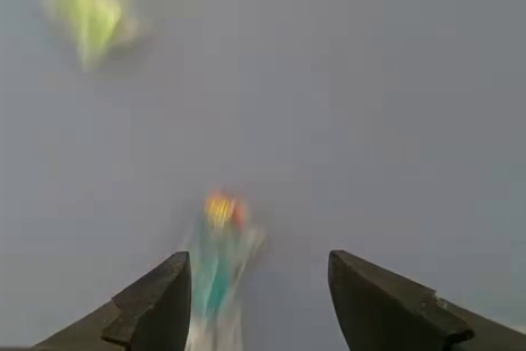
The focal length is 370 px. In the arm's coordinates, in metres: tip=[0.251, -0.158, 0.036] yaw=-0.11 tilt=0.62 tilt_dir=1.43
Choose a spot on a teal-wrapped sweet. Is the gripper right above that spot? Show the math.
Teal-wrapped sweet: pixel (220, 277)
Going straight down, the gripper lands at: (246, 281)
Error right in the picture ≈ -0.011 m
Error up in the picture ≈ 0.001 m
Picture right, in the arm's axes = (cos(yaw), sin(yaw)) = (cos(-0.11), sin(-0.11)) = (0.994, -0.110)
Picture up, in the arm's axes = (-sin(yaw), cos(yaw)) = (0.110, 0.994)
Move = error right · picture right + error up · picture up = -0.011 · (0.994, -0.110) + 0.001 · (0.110, 0.994) = (-0.011, 0.002) m
New position = tip + move = (0.251, -0.158) + (-0.011, 0.002) = (0.240, -0.156) m
Length of the move = √((-0.011)² + 0.002²) = 0.011 m
Lined up (within 0.02 m)? 0.011 < 0.02, so yes
